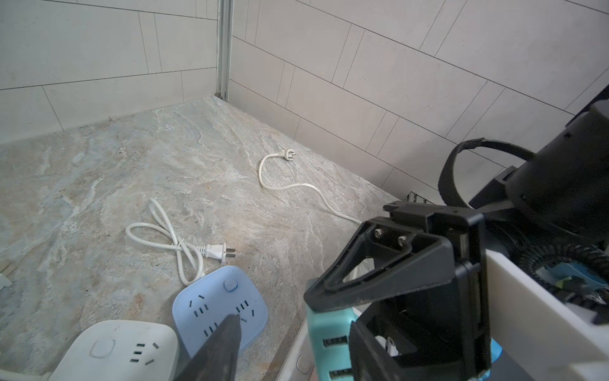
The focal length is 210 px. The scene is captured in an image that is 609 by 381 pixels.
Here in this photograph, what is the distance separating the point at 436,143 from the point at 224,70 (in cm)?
70.7

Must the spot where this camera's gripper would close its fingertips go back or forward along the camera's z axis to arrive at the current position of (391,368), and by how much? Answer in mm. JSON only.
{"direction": "back", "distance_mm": 30}

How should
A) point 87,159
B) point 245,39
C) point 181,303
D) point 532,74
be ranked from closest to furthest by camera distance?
point 181,303
point 87,159
point 532,74
point 245,39

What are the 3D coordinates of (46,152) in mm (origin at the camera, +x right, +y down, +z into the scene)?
(-456, -87, 389)

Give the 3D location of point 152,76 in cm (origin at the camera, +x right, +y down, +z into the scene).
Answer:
(-37.9, -31.5, 56.7)

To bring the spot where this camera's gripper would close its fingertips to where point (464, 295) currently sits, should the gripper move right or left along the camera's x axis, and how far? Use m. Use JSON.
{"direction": "right", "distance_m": 0.095}

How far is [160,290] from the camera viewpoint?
289 millimetres

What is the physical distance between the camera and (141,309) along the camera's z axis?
0.880 ft

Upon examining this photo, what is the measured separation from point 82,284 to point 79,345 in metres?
0.091

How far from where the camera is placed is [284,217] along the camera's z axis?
442 mm

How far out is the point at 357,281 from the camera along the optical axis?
12.1 centimetres

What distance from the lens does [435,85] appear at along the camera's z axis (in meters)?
0.516

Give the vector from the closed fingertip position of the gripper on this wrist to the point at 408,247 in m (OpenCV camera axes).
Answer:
(0.066, -0.027, 0.027)

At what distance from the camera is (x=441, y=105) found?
1.733 feet

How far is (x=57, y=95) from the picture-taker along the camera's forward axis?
0.429 metres

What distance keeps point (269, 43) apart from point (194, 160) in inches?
16.79

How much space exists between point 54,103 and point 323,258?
0.613m

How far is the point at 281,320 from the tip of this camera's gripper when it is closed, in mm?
238

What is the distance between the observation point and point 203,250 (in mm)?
323

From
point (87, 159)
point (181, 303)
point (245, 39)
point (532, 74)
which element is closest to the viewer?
point (181, 303)

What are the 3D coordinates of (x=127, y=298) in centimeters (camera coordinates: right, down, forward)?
(-21.4, 11.4, 27.2)

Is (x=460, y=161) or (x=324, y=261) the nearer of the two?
(x=324, y=261)

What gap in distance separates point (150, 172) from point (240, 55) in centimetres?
50.2

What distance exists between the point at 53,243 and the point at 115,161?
182 mm

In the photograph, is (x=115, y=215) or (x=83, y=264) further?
(x=115, y=215)

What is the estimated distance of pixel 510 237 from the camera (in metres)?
0.147

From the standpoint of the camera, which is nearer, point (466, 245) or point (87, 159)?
point (466, 245)
